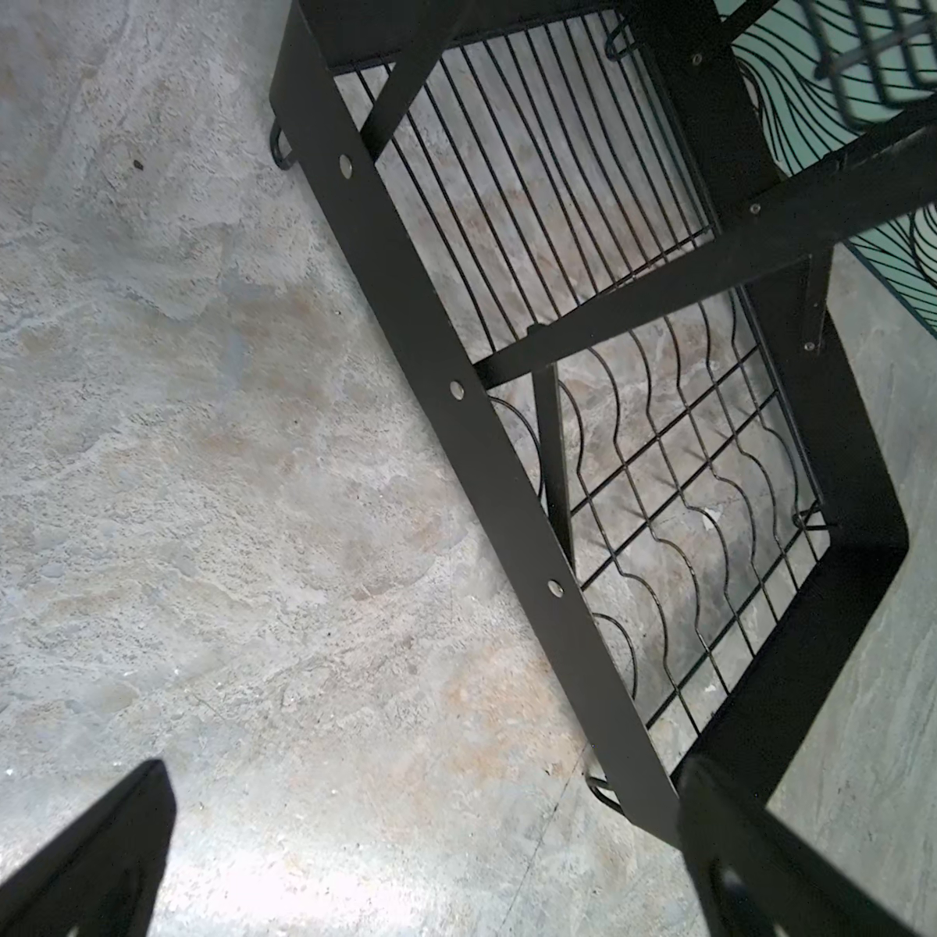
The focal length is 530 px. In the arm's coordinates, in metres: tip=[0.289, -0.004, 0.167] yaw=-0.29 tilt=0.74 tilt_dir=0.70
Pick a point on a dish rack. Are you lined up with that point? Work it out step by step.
Dish rack: at (589, 251)
Spot straight below the gripper: (270, 641)
Error right in the image ≈ 0.184 m
Error up in the image ≈ 0.212 m
Image right, in the arm's axes = (cos(yaw), sin(yaw)) = (cos(-0.29), sin(-0.29)) = (0.958, -0.286)
Image up, in the arm's axes = (-sin(yaw), cos(yaw)) = (0.286, 0.958)
Move = error right × image right + error up × image up = 0.184 × (0.958, -0.286) + 0.212 × (0.286, 0.958) = (0.237, 0.150) m
Goal = tip + move = (0.289, -0.004) + (0.237, 0.150) = (0.526, 0.146) m
Distance to move = √(0.237² + 0.150²) = 0.280 m
Lined up (within 0.02 m)? 0.280 ≥ 0.02, so no
